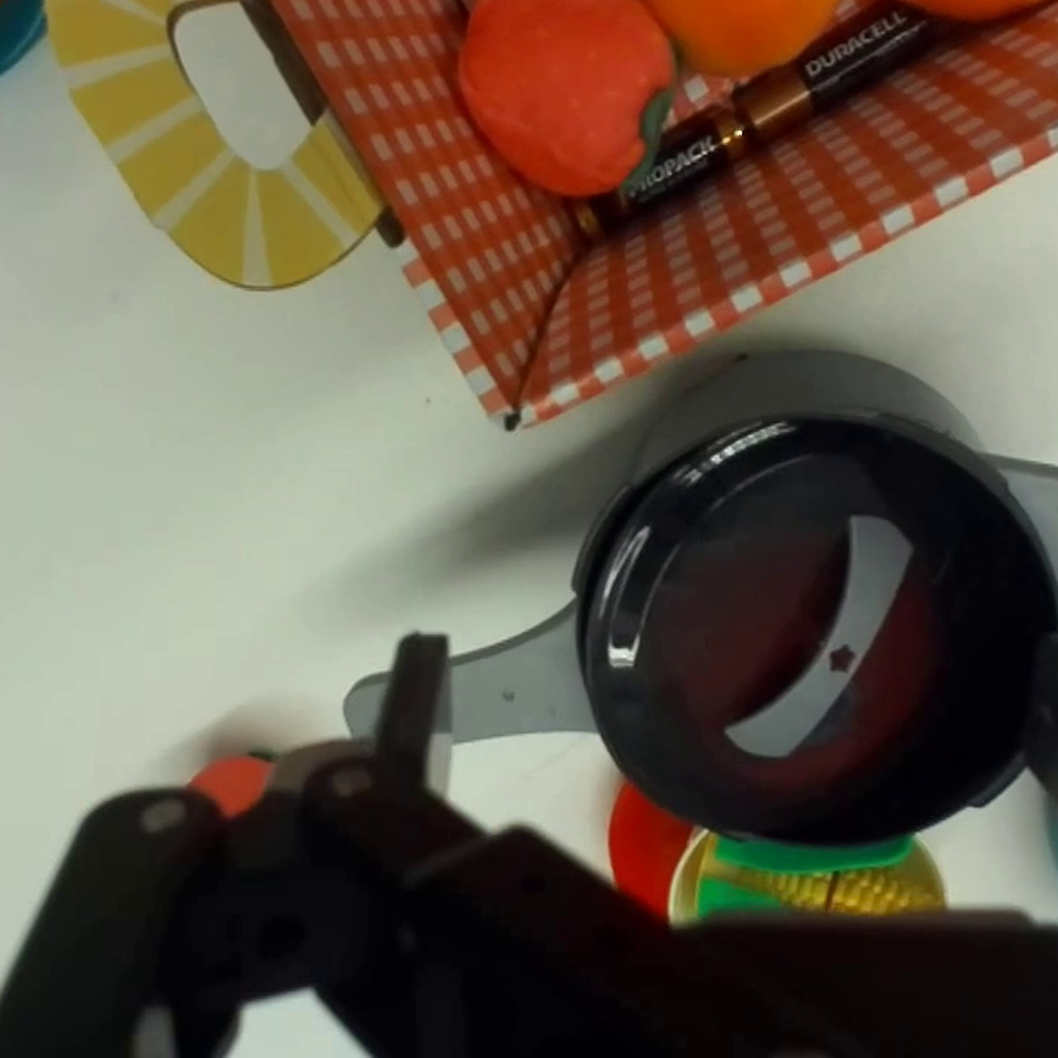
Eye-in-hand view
Should someone behind the camera, looking the same way, grab the grey loop handle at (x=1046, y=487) with their right or left hand to avoid reaching across their body?
Options: right | left
Answer: right
To make the lid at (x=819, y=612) bump the grey loop handle by a sideways shove, should the shove go rightward or leftward, as the camera sees it?
Options: rightward | leftward
Answer: rightward
